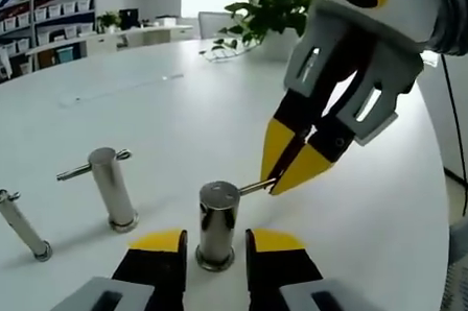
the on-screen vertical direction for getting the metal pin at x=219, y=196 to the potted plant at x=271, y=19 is up
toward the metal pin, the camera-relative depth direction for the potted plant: closer
